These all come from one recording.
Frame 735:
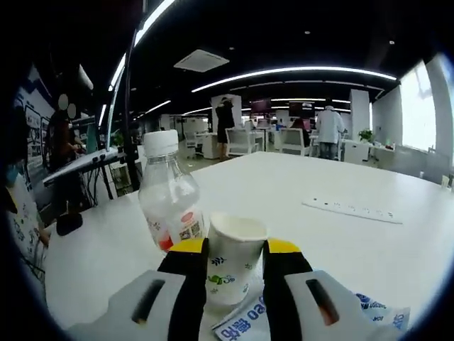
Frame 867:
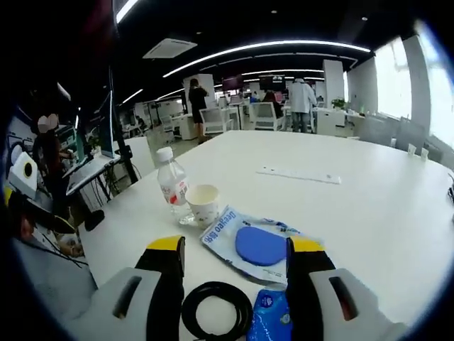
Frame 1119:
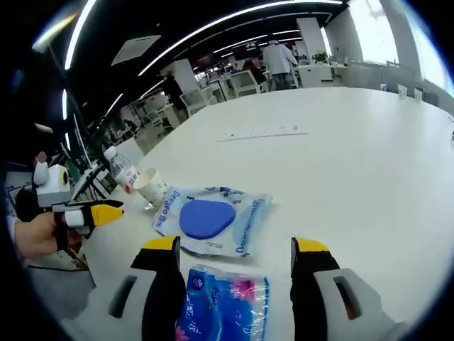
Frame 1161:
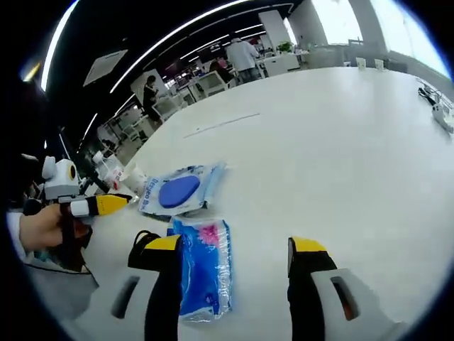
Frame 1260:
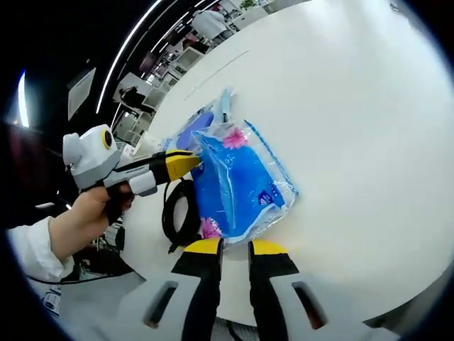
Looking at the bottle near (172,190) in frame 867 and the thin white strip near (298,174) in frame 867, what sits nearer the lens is the bottle.
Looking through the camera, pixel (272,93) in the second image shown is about 264 centimeters away.
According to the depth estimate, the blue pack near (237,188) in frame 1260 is 14 centimeters from the camera.
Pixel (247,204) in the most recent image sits 13 centimeters from the camera.
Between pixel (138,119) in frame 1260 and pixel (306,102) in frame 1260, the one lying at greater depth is pixel (138,119) in frame 1260.
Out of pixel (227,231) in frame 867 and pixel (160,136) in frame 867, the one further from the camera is pixel (160,136) in frame 867.
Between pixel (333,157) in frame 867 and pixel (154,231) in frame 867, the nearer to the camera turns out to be pixel (154,231) in frame 867.
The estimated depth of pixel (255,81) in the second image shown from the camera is 499 centimeters.
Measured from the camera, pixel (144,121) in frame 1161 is 352 centimeters away.
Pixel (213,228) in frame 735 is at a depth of 10 centimeters.
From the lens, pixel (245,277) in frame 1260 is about 12 centimeters away.
